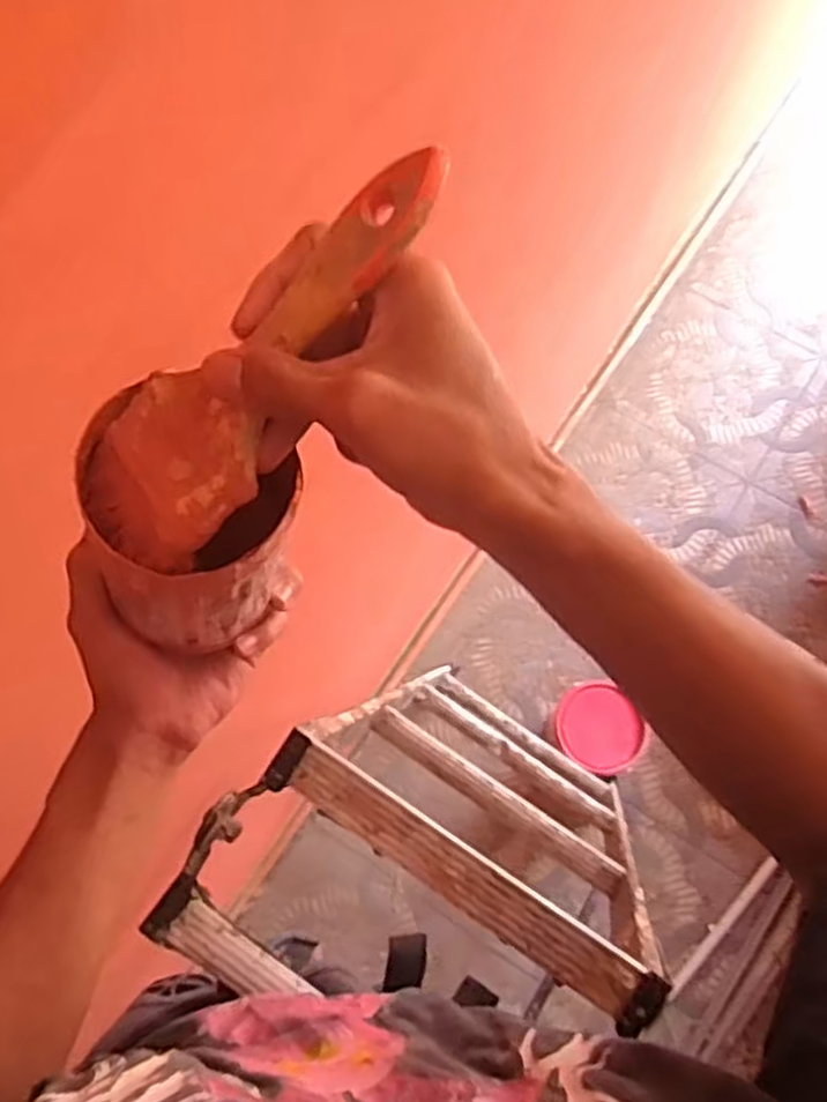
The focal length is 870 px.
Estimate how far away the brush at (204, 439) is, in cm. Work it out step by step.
Edge pixels: (436, 149), (110, 546)
Actual size parallel to the image plane ≈ 18.5 cm
Apparent size = sqrt((436 - 110)^2 + (546 - 149)^2) = 514 px
Depth = focal length * actual size / apparent size = 870 * 18.5 / 514 = 31.3 cm
